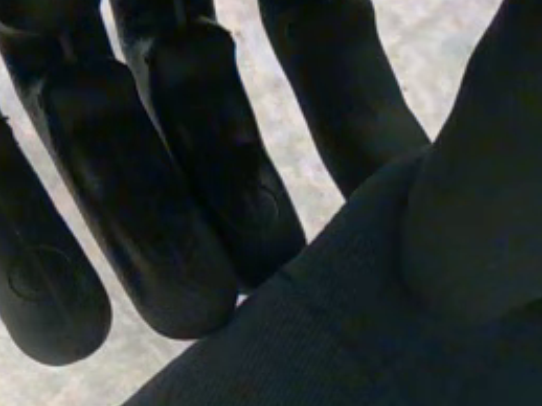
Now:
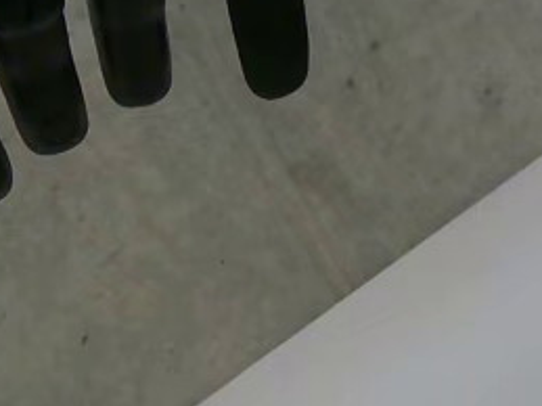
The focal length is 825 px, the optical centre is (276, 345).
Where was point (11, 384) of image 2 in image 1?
out of view
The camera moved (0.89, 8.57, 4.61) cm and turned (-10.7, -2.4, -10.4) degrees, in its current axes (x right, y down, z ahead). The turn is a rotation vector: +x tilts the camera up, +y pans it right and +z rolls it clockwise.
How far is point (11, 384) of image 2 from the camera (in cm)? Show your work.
Match in image 1: out of view, so can't triangulate
Depth by eye ≈ 65.4 cm
